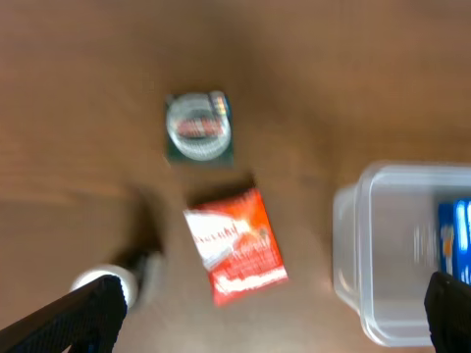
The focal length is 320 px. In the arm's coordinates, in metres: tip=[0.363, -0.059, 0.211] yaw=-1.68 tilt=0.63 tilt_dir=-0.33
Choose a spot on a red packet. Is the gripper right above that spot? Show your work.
Red packet: at (229, 222)
Spot straight below the gripper: (231, 248)
Error right in the image ≈ -0.002 m
Error up in the image ≈ 0.022 m
Image right, in the arm's axes = (cos(yaw), sin(yaw)) = (cos(-1.68), sin(-1.68)) = (-0.109, -0.994)
Image up, in the arm's axes = (-sin(yaw), cos(yaw)) = (0.994, -0.109)
Move = error right * image right + error up * image up = -0.002 * (-0.109, -0.994) + 0.022 * (0.994, -0.109) = (0.022, 0.000) m
New position = tip + move = (0.363, -0.059) + (0.022, 0.000) = (0.385, -0.059) m
Length of the move = sqrt(0.022^2 + 0.000^2) = 0.022 m
Lined up (within 0.02 m)? 0.022 >= 0.02, so no
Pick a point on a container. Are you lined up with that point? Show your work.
Container: at (386, 266)
Spot straight below the gripper: (231, 248)
Error right in the image ≈ 0.162 m
Error up in the image ≈ -0.020 m
Image right, in the arm's axes = (cos(yaw), sin(yaw)) = (cos(-1.68), sin(-1.68)) = (-0.109, -0.994)
Image up, in the arm's axes = (-sin(yaw), cos(yaw)) = (0.994, -0.109)
Move = error right * image right + error up * image up = 0.162 * (-0.109, -0.994) + (-0.020) * (0.994, -0.109) = (-0.038, -0.159) m
New position = tip + move = (0.363, -0.059) + (-0.038, -0.159) = (0.325, -0.218) m
Length of the move = sqrt((-0.038)^2 + (-0.159)^2) = 0.163 m
Lined up (within 0.02 m)? 0.163 >= 0.02, so no
